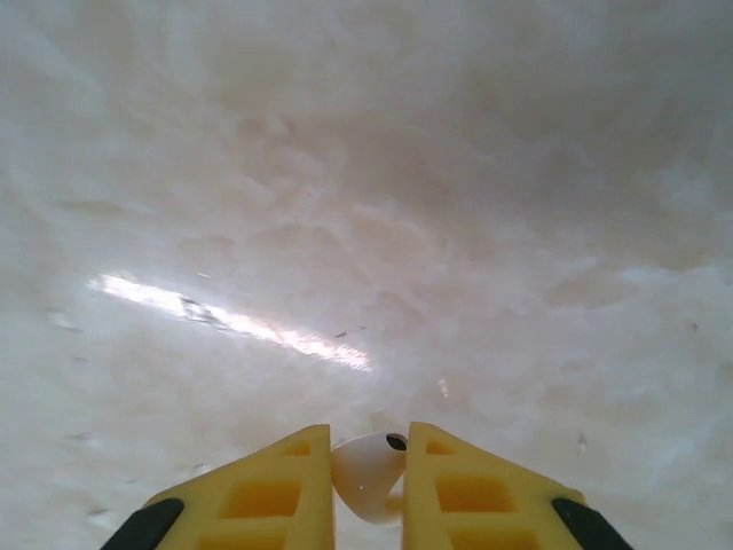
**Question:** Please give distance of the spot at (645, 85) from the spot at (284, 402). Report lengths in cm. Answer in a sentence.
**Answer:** The real-world distance between the spot at (645, 85) and the spot at (284, 402) is approximately 15.8 cm.

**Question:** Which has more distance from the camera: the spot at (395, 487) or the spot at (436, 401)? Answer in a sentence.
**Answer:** Of the spot at (436, 401) and the spot at (395, 487), the more remote from the camera is the spot at (436, 401).

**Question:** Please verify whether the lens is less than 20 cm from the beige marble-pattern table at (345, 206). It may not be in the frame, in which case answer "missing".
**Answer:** yes

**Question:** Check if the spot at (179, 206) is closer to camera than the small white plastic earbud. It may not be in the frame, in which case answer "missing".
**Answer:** no

